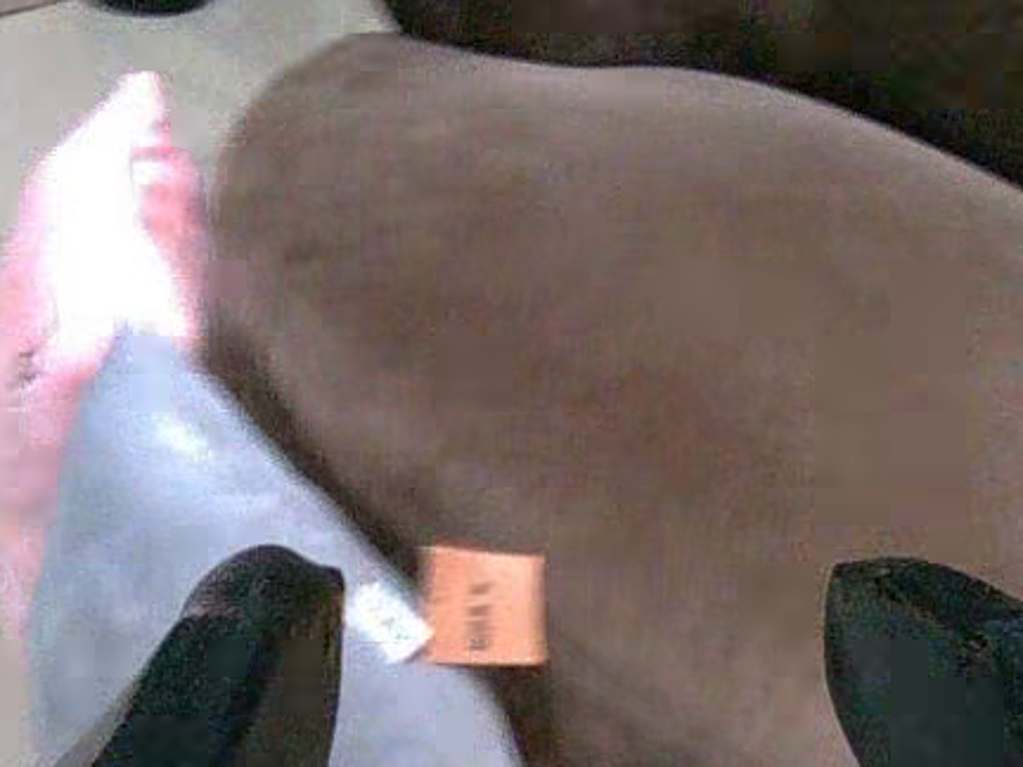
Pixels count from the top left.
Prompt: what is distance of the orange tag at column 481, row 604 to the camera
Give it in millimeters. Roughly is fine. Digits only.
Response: 344

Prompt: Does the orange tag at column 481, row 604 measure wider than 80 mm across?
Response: No.

